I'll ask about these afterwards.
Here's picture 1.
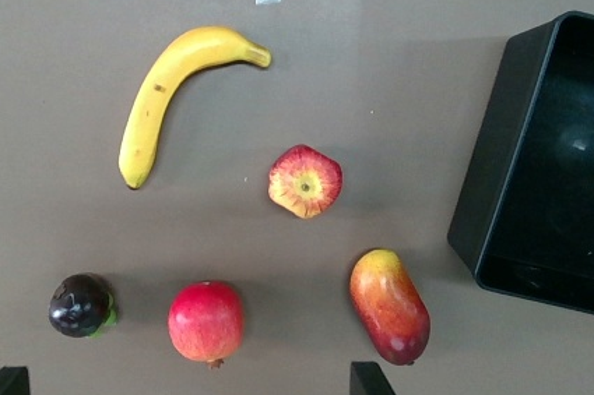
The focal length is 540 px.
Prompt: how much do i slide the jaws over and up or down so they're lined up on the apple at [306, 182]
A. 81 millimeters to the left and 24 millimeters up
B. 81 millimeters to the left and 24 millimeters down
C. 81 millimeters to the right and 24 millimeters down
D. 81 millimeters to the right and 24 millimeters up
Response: D

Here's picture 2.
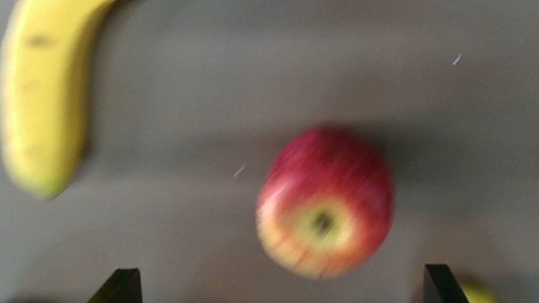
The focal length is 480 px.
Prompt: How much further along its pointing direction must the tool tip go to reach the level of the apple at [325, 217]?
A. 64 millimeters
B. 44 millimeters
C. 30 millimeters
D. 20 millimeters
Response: A

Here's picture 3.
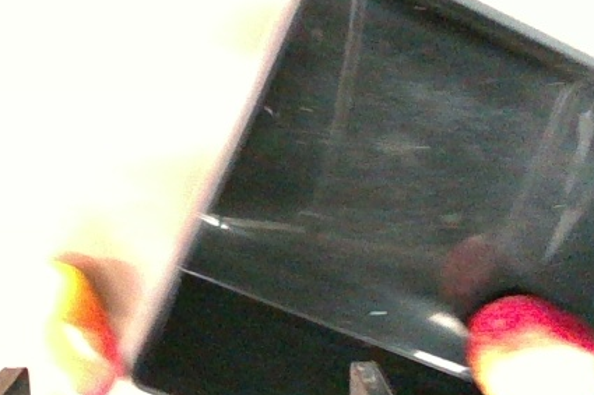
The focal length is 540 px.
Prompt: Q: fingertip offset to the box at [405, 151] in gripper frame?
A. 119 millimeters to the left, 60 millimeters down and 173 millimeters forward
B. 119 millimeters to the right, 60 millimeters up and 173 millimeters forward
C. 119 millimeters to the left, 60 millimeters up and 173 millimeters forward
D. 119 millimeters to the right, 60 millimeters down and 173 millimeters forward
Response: B

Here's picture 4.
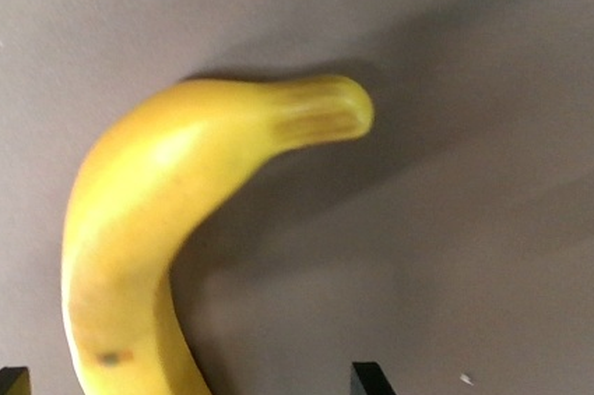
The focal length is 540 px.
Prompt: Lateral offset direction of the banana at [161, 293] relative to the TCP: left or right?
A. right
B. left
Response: B

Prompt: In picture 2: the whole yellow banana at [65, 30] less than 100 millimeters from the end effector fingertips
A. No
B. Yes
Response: A

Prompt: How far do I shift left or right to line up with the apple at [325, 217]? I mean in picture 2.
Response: 15 millimeters to the right.

